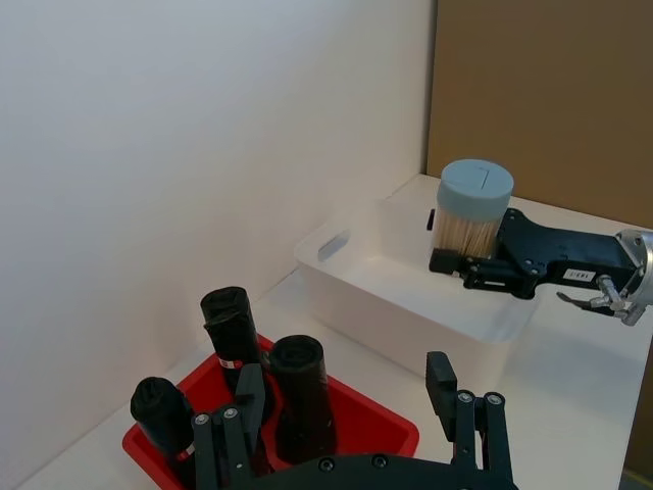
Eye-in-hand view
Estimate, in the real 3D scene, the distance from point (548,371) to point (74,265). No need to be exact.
Roughly 22 inches
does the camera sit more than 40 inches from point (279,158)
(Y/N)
N
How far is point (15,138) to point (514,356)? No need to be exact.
Roughly 23 inches
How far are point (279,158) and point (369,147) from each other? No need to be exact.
Roughly 9 inches
